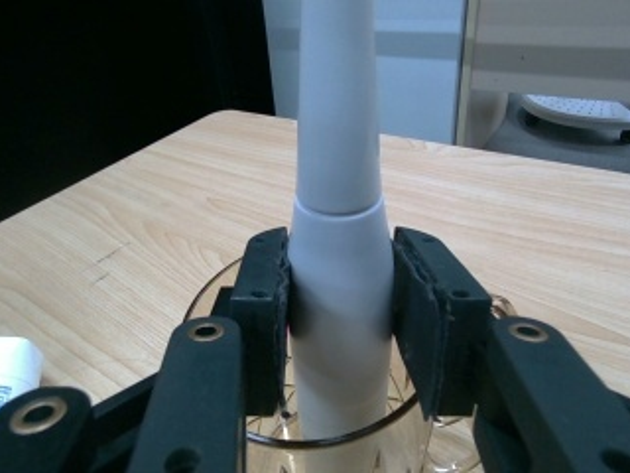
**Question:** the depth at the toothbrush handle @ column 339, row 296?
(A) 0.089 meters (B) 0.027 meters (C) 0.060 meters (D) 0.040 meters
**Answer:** (A)

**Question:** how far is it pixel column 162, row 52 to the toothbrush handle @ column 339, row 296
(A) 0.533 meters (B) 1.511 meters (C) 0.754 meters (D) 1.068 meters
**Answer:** (B)

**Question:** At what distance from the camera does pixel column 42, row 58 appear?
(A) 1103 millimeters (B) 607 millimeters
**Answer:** (A)

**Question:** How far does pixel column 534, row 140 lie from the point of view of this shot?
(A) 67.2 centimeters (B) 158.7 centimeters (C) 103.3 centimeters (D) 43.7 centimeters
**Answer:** (B)

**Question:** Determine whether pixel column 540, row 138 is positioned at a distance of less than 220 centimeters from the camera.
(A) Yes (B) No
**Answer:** (A)

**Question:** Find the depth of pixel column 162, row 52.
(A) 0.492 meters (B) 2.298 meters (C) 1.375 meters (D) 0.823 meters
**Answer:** (C)

